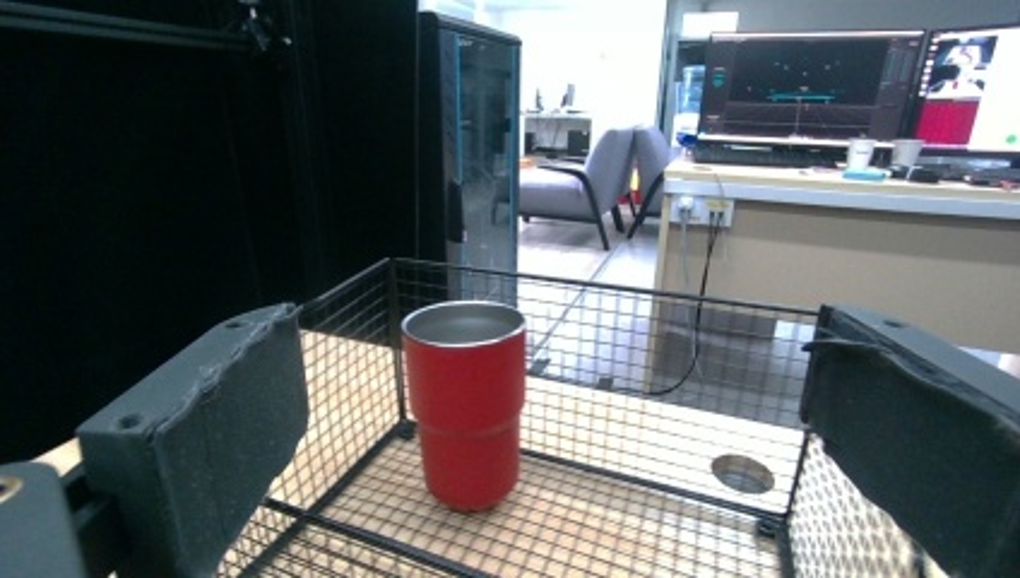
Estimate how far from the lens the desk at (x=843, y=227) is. I'd estimate 141.7 cm.
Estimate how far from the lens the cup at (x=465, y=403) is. I'd estimate 33.0 cm.
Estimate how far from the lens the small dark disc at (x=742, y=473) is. I'd estimate 43.9 cm.
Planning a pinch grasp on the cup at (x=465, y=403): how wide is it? Approximately 7.6 cm.
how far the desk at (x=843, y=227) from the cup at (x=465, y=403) 145.6 cm
